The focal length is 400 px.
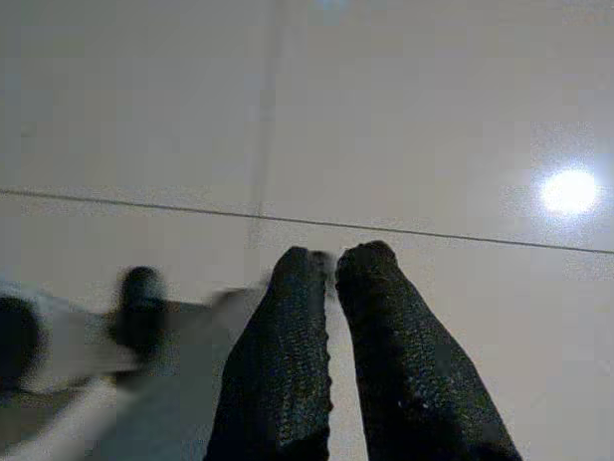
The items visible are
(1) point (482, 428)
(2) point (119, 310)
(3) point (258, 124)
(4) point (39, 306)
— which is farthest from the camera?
(3) point (258, 124)

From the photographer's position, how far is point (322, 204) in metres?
0.623

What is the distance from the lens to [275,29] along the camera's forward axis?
25.53 inches

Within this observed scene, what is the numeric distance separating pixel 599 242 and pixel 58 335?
0.711 meters

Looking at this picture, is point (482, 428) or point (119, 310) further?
point (119, 310)

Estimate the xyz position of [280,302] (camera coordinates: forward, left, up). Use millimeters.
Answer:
(73, 5, -13)

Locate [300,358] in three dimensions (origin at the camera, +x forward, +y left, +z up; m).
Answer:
(0.063, 0.001, -0.020)

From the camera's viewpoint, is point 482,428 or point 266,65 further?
point 266,65

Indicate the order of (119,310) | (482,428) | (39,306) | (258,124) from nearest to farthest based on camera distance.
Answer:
(482,428) → (39,306) → (119,310) → (258,124)

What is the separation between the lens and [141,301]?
1.738ft

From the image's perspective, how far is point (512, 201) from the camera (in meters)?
0.616

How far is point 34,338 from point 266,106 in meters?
0.456

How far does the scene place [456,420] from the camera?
5.7 cm

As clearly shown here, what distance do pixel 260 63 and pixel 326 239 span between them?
30.4cm

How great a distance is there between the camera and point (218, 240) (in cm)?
63.0

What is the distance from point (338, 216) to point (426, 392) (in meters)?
0.564

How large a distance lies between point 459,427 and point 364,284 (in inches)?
1.23

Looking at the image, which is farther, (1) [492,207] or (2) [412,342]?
(1) [492,207]

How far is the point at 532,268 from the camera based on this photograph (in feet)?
2.005

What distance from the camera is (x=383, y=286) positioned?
7.7cm

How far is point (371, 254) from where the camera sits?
9.3 centimetres

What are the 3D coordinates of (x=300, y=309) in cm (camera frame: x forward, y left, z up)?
(7.0, 0.1, -1.4)

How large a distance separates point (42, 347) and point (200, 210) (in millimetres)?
342
